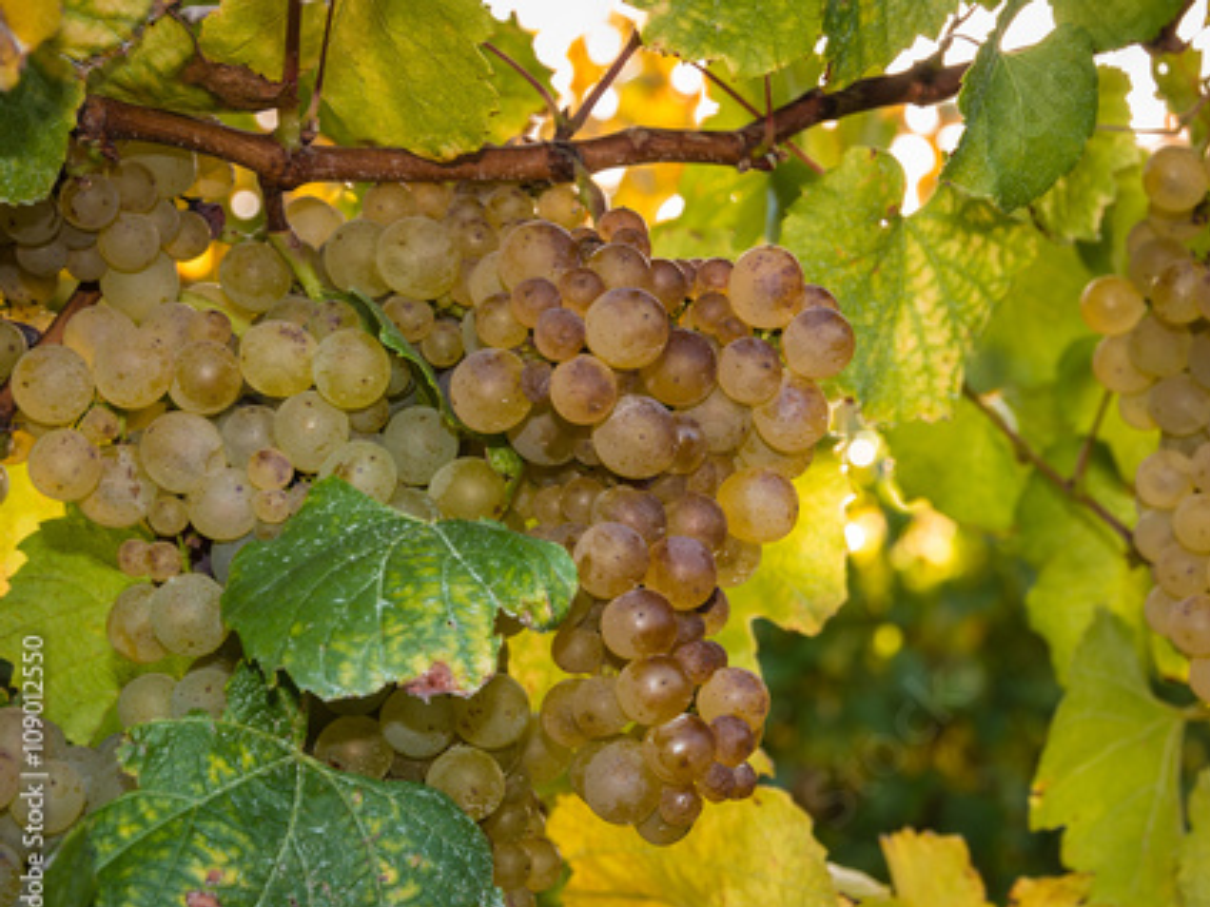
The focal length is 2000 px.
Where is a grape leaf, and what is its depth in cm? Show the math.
Location: (389, 597)
Edge pixels: (224, 600), (575, 588)
Apparent size = √((575 - 224)² + (600 - 588)²) = 351 px
Real size ≈ 5.6 cm
Depth = focal length × real size / apparent size = 2000 × 5.6 / 351 = 31.9 cm
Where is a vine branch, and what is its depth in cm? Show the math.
Location: (515, 158)
Edge pixels: (87, 132), (960, 81)
Apparent size = √((960 - 87)² + (132 - 81)²) = 874 px
Real size ≈ 16.7 cm
Depth = focal length × real size / apparent size = 2000 × 16.7 / 874 = 38.2 cm
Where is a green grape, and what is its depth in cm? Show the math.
Location: (181, 452)
Edge pixels: (141, 454), (224, 449)
Apparent size = √((224 - 141)² + (454 - 449)²) = 83 px
Real size ≈ 1.5 cm
Depth = focal length × real size / apparent size = 2000 × 1.5 / 83 = 36.1 cm
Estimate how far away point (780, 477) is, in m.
0.356
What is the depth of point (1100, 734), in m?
0.509
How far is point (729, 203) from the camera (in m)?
0.508
